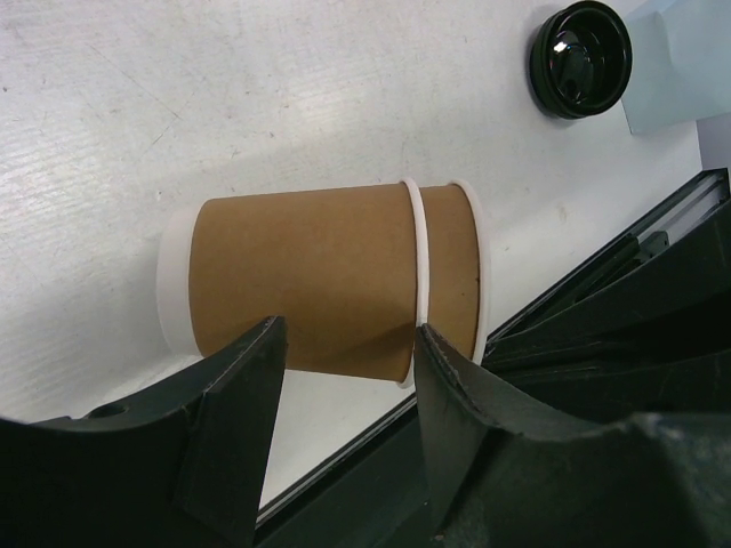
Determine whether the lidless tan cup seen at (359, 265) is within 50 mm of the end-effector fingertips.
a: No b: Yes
b
